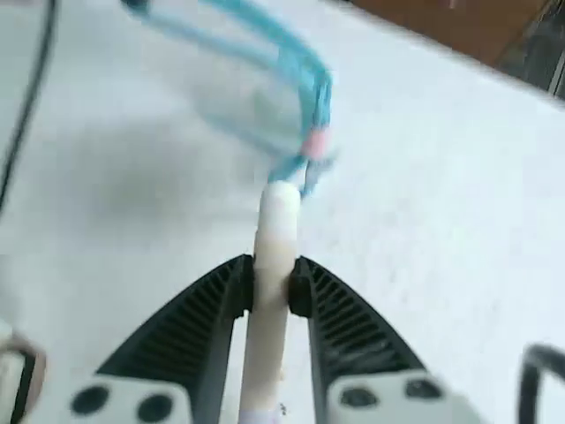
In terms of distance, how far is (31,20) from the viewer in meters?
0.435

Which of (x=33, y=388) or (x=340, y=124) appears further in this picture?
(x=340, y=124)

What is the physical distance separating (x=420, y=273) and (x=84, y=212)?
0.304 meters

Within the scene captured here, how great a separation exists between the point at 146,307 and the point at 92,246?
0.237ft

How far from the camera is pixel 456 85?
0.444 meters

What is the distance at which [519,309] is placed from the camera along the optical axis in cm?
35.2

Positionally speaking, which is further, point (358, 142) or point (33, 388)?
point (358, 142)

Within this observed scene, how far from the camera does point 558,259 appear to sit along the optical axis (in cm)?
37.3

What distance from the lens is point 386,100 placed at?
0.429 m

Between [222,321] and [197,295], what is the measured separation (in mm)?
12

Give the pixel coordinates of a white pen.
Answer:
[281, 213]

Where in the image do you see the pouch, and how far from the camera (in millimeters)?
(265, 97), 419 millimeters

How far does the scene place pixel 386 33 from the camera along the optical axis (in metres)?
0.468

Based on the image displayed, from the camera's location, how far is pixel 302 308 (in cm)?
12.1

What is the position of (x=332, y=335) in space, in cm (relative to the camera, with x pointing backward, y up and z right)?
(-9.7, -3.1, 1.3)

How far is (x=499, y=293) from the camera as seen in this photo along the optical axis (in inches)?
14.02

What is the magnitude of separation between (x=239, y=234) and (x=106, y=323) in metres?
0.129

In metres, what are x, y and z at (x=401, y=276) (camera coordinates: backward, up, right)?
(-0.355, -0.062, 0.109)
